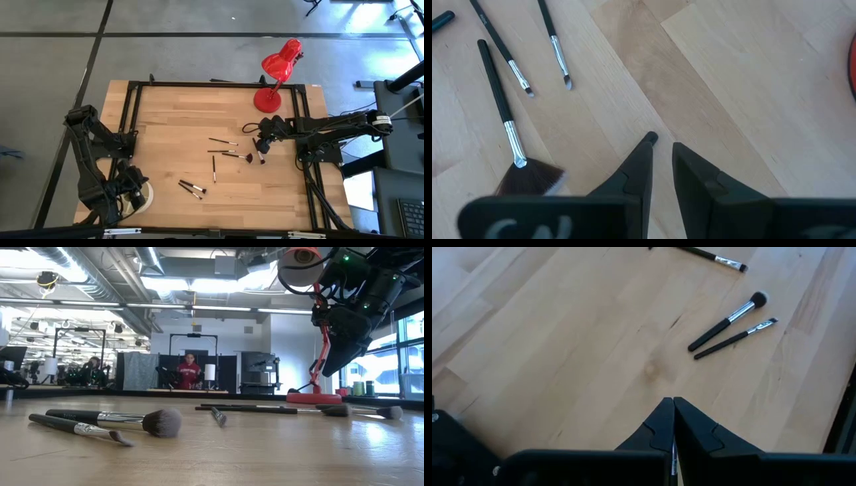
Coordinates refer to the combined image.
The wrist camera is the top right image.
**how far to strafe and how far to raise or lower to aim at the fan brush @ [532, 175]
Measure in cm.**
10 left; 5 down

